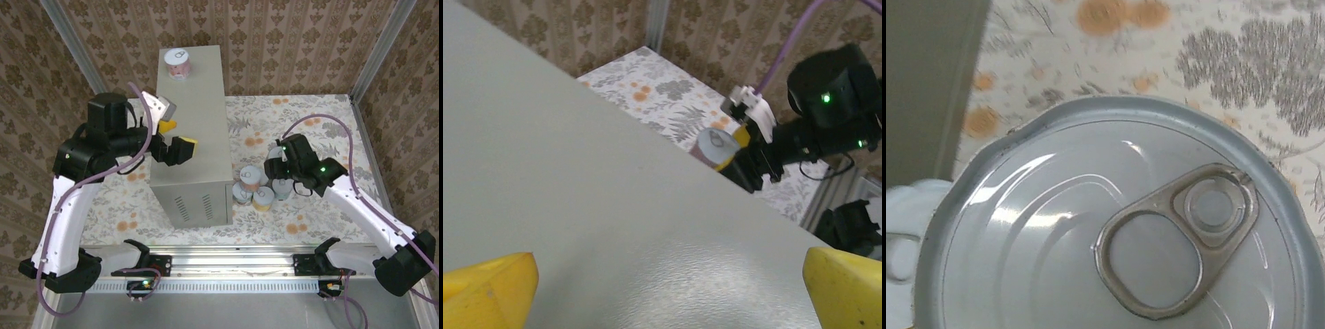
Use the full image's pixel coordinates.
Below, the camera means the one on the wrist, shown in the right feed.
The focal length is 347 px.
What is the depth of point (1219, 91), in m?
0.280
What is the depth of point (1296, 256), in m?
0.065
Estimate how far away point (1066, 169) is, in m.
0.074
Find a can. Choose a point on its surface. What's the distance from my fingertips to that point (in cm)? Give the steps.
Where the fingertips would meet: at (1117, 325), depth ≈ 9.3 cm
Can: at (1119, 264), depth ≈ 6.8 cm
Forward = object depth − fingertip depth = 6.8 − 9.3 = -2.5 cm
Right of the fingertips ≈ 0.0 cm
Down from the fingertips ≈ -2.2 cm
Straight-line distance = √(forward² + right² + down²) = √((-2.5)² + 0.0² + (-2.2)²) = 3.3 cm
